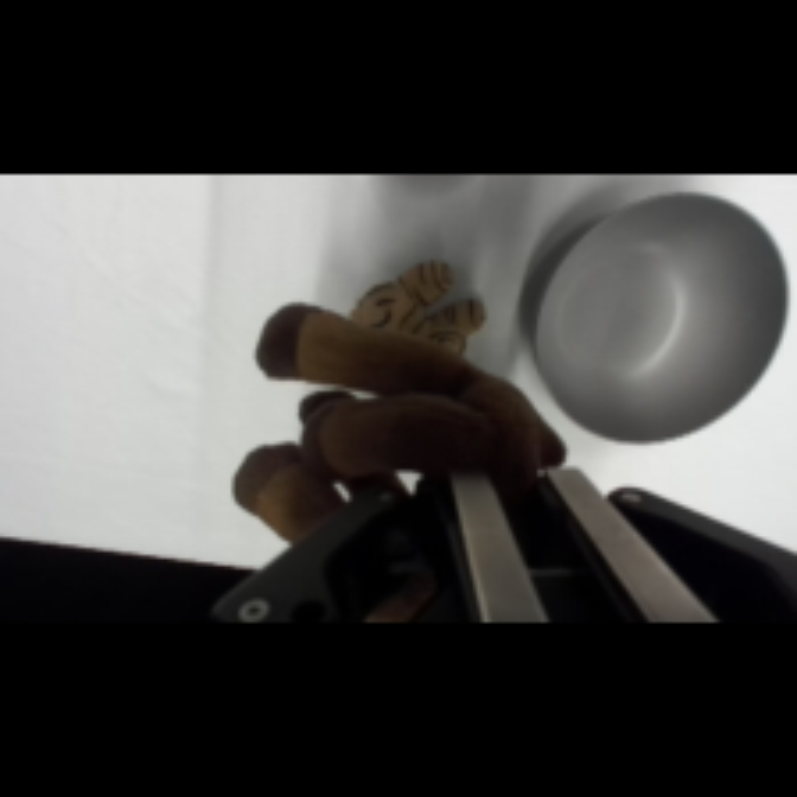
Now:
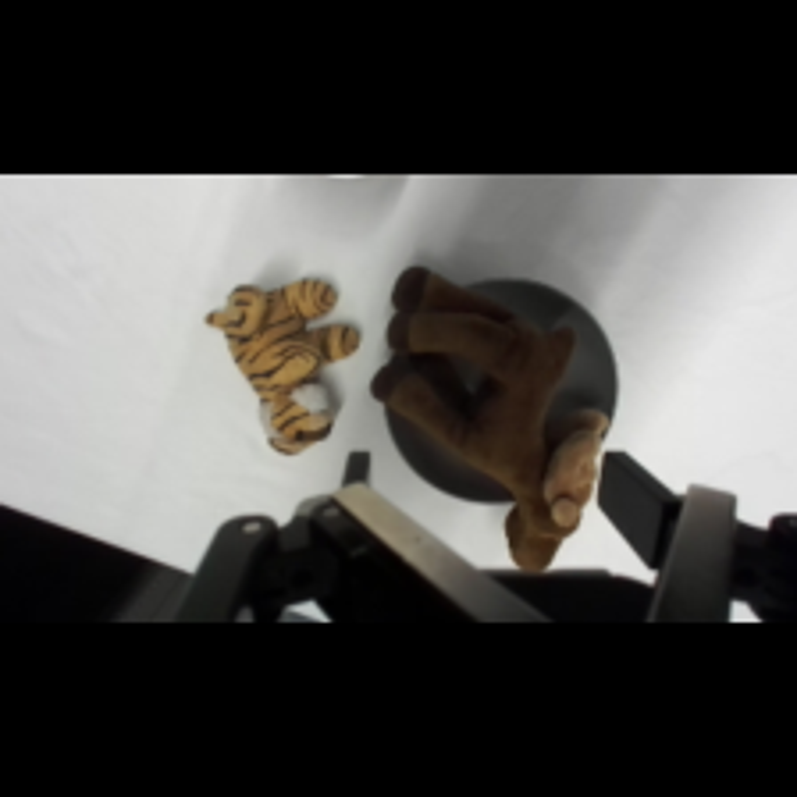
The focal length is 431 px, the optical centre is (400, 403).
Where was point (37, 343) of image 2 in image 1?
[174, 398]
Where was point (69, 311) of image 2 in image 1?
[196, 360]
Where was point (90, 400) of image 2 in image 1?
[234, 440]
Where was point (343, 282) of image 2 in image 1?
[452, 257]
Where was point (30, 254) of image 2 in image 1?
[148, 315]
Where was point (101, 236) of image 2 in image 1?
[209, 279]
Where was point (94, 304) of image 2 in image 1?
[217, 346]
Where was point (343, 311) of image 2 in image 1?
[458, 286]
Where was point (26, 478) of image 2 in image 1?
[193, 528]
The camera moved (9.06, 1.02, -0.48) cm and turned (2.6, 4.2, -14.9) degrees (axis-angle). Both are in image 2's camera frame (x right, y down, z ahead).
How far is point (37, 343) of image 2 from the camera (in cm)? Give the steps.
In image 1: (174, 398)
Lens distortion: small
Without the rotation = (174, 398) rotated by (-2.6, -4.2, 14.9) degrees = (140, 353)
Parallax in x = 140 - 37 = 103 px
Pixels from centre = 140 - 400 = -260 px
Depth = (focal length * move right - pixels from centre * move ahead) / parallax = (431 * 9.06 - (-260) * (-0.48)) / 103 = (3904.86 - 124.8) / 103 = 3780.06 / 103 = 36.7 cm
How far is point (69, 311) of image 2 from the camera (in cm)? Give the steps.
In image 1: (196, 360)
Lens distortion: small
Without the rotation = (196, 360) rotated by (-2.6, -4.2, 14.9) degrees = (174, 322)
Parallax in x = 174 - 69 = 105 px
Pixels from centre = 174 - 400 = -226 px
Depth = (focal length * move right - pixels from centre * move ahead) / parallax = (431 * 9.06 - (-226) * (-0.48)) / 105 = (3904.86 - 108.48) / 105 = 3796.38 / 105 = 36.2 cm
